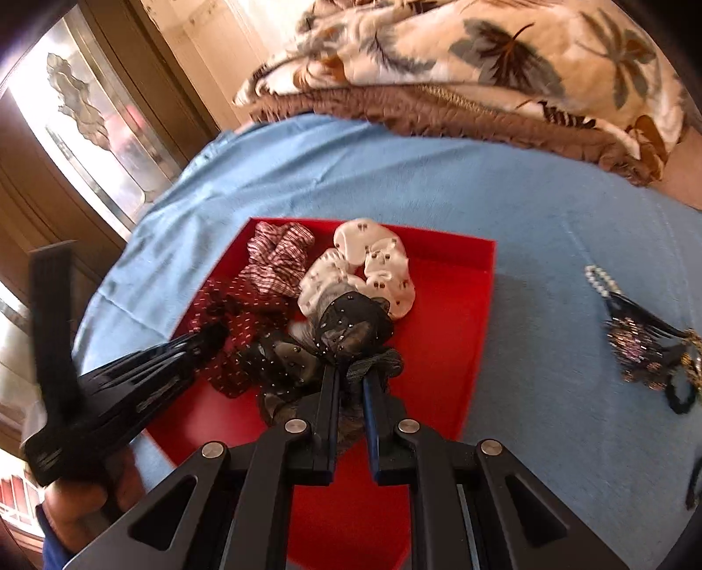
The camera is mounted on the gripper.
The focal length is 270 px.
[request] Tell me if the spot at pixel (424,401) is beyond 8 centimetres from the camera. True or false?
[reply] true
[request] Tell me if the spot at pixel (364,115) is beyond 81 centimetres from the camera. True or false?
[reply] false
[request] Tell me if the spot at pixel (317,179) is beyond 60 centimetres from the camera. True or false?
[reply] false
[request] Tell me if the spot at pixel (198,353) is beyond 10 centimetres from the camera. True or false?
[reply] true
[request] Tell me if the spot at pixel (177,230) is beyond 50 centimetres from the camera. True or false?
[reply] false
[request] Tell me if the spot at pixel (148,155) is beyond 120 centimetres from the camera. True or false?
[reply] false
